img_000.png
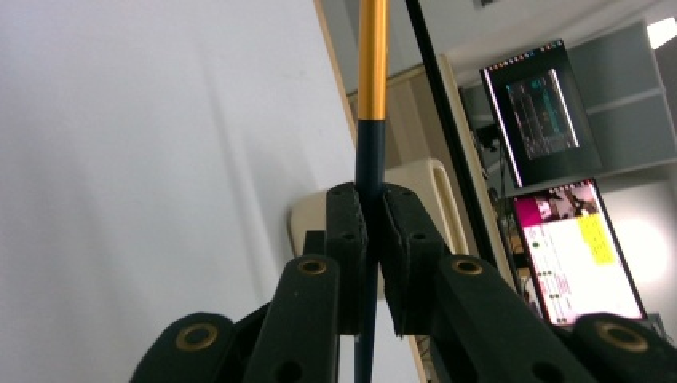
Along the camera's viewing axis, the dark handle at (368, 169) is 10 cm out.
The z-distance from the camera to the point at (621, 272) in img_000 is 141 cm.
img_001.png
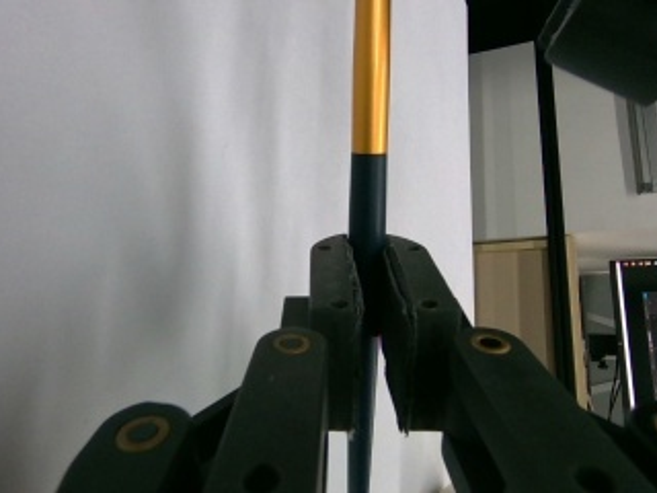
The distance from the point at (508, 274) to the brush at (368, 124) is 144 cm.
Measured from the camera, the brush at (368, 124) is 9 cm away.
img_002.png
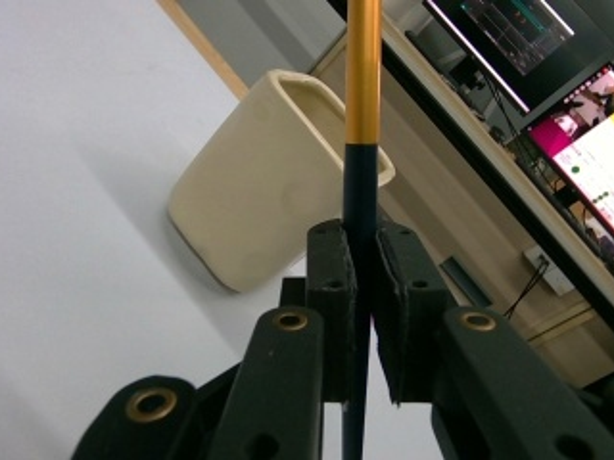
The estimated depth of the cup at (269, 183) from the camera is 21 cm.
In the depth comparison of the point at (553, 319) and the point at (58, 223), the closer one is the point at (58, 223).
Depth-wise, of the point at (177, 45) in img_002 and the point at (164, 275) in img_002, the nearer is the point at (164, 275) in img_002.
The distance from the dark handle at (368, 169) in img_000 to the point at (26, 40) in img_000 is 14 cm.
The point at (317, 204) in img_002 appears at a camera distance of 20 cm.
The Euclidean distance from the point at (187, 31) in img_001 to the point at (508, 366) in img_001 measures 11 cm.
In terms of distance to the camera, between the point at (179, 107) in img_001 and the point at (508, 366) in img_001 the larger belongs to the point at (179, 107) in img_001.
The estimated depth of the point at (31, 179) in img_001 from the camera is 8 cm.
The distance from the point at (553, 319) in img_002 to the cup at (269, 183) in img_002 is 135 cm.
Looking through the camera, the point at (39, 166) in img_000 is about 12 cm away.
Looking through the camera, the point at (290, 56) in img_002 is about 146 cm away.
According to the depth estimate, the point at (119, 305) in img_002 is 20 cm from the camera.
